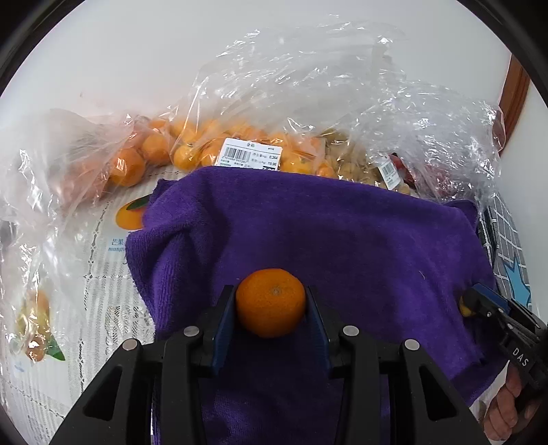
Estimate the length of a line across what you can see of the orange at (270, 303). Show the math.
Real span: about 3.8 cm
Endpoints: (267, 268), (273, 337)
Span in pixels = sqrt((273 - 267)^2 + (337 - 268)^2) = 69 px
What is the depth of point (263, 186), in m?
0.158
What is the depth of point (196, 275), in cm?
11.9
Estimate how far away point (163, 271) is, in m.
0.101
